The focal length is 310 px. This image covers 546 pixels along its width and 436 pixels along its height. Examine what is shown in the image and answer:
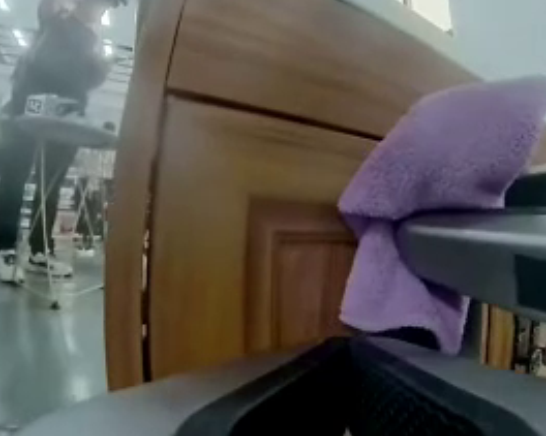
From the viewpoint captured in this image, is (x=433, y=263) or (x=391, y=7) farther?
(x=391, y=7)

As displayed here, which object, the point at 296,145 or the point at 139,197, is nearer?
the point at 139,197

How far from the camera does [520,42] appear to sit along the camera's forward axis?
189.5 centimetres

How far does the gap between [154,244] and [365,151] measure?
0.331 feet

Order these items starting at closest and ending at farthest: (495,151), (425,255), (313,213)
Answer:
(495,151), (425,255), (313,213)

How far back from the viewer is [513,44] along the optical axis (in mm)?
1954

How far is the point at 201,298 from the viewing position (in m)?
0.12

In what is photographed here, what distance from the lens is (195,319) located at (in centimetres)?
11.4

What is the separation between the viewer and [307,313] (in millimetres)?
139

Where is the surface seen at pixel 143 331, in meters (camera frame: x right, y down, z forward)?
(-0.045, 0.039, 0.106)

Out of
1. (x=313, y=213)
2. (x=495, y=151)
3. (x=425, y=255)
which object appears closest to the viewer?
(x=495, y=151)

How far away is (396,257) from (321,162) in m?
0.05

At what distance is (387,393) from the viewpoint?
8.4cm

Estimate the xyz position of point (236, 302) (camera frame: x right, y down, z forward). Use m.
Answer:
(-0.014, 0.032, 0.120)

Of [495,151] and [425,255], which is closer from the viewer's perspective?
[495,151]

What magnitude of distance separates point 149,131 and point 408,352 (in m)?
0.12

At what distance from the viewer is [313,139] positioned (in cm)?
13.2

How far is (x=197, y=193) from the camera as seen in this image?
4.50 inches

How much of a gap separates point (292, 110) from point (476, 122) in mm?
75

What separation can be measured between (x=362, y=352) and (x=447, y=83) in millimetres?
173

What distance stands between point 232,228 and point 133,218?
0.04 meters

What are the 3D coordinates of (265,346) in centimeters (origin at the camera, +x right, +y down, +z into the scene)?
(-0.4, 5.3, 12.6)

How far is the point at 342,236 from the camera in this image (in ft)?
0.47
